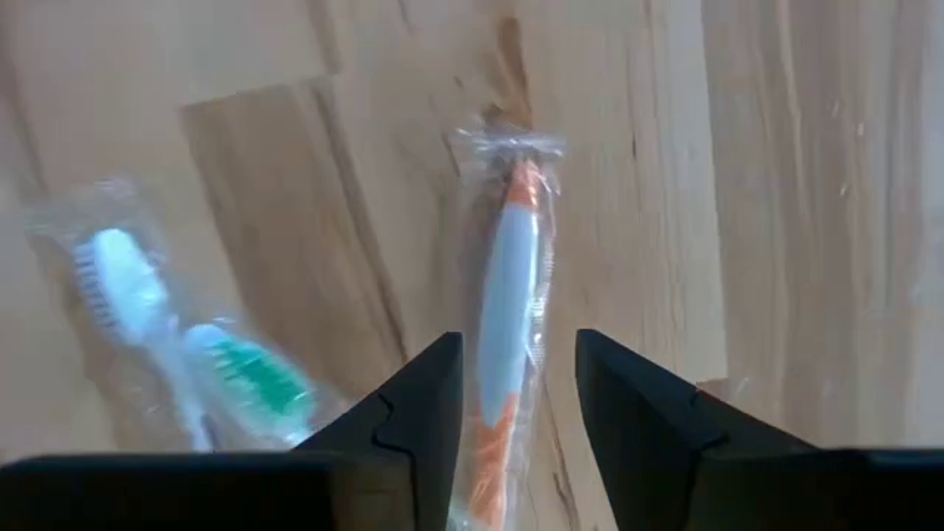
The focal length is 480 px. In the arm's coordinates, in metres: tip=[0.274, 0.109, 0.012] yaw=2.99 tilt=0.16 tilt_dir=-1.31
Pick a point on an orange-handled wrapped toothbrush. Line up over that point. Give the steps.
Orange-handled wrapped toothbrush: pixel (506, 295)
Going straight down, the gripper lands at: (526, 321)
Gap right in the picture: about -0.005 m
Gap up in the picture: about 0.006 m
Picture right, in the arm's axes = (cos(yaw), sin(yaw)) = (cos(2.99), sin(2.99)) = (-0.989, 0.151)
Picture up, in the arm's axes = (-sin(yaw), cos(yaw)) = (-0.151, -0.989)
Move = gap right * picture right + gap up * picture up = -0.005 * (-0.989, 0.151) + 0.006 * (-0.151, -0.989) = (0.004, -0.007) m
Goal = tip + move = (0.274, 0.109) + (0.004, -0.007) = (0.278, 0.102) m
Distance to move = sqrt(0.004^2 + (-0.007)^2) = 0.008 m
Already lined up (within 0.02 m)? 0.008 < 0.02, so yes
